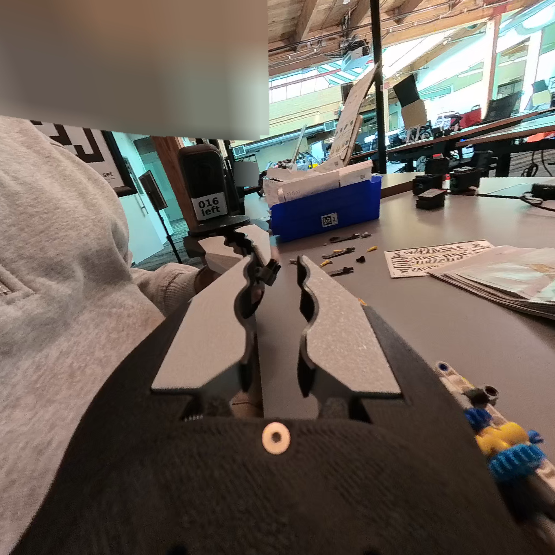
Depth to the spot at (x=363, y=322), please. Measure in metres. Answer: 0.085 metres
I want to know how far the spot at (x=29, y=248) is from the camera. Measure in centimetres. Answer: 16.6 centimetres
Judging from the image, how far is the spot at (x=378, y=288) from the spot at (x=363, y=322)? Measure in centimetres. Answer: 25.5 centimetres
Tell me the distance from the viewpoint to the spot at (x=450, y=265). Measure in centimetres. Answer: 32.2 centimetres
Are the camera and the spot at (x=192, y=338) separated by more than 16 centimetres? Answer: no
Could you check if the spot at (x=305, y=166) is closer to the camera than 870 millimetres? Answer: no
